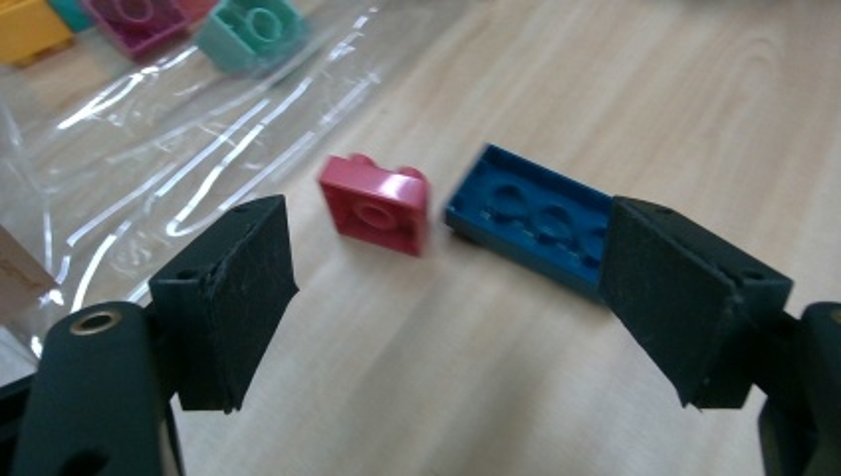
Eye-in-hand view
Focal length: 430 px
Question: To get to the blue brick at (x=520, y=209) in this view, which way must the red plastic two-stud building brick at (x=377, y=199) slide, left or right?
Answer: Right

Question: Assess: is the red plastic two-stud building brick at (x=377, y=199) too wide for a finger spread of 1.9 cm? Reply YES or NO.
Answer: YES

